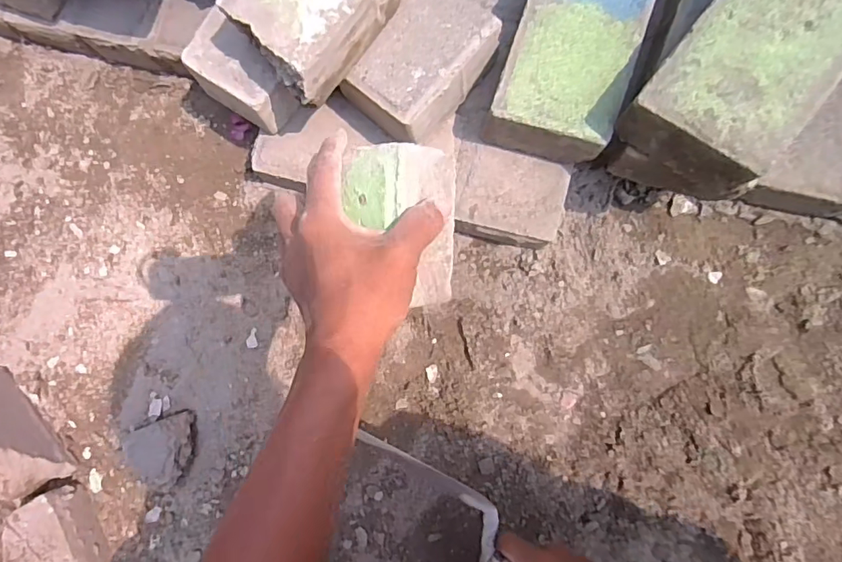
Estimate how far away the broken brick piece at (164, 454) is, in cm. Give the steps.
Endpoints: (161, 416), (161, 490)
True span ~ 8.0 cm
Apparent span = 490 - 416 = 74 px
Focal length ~ 500 px
Depth = focal length * true span / apparent span = 500 * 8.0 / 74 = 54.1 cm
